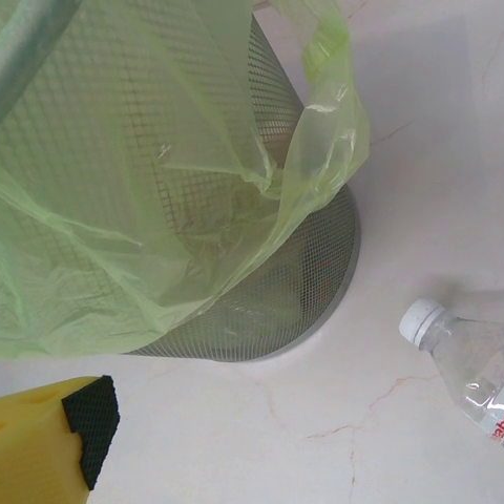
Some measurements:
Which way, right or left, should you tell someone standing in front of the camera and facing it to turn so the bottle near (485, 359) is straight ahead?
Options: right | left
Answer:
left
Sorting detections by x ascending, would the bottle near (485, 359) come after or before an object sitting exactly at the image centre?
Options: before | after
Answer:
after
